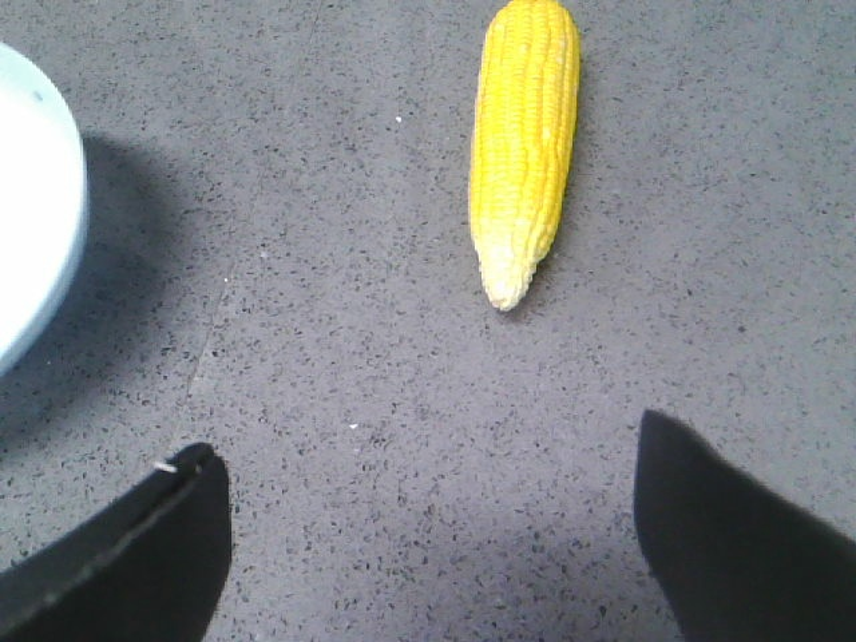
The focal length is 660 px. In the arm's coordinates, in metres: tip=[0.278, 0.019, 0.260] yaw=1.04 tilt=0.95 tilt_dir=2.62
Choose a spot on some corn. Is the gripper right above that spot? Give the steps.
Corn: pixel (530, 56)
Spot straight below the gripper: (449, 622)
Error right in the picture ≈ 0.049 m
Error up in the picture ≈ 0.243 m
Picture right, in the arm's axes = (cos(yaw), sin(yaw)) = (cos(1.04), sin(1.04)) = (0.506, 0.862)
Picture up, in the arm's axes = (-sin(yaw), cos(yaw)) = (-0.862, 0.506)
Move = error right × picture right + error up × picture up = 0.049 × (0.506, 0.862) + 0.243 × (-0.862, 0.506) = (-0.185, 0.165) m
Target = tip + move = (0.278, 0.019) + (-0.185, 0.165) = (0.093, 0.184) m
Distance to move = √((-0.185)² + 0.165²) = 0.248 m
Lined up (within 0.02 m)? 0.248 ≥ 0.02, so no
